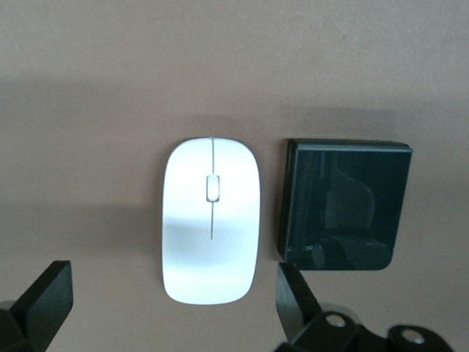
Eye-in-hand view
(1) Between the small white oval mouse near (211, 219) and the black phone near (346, 203), which sits closer to the tool tip?
Solution: The small white oval mouse
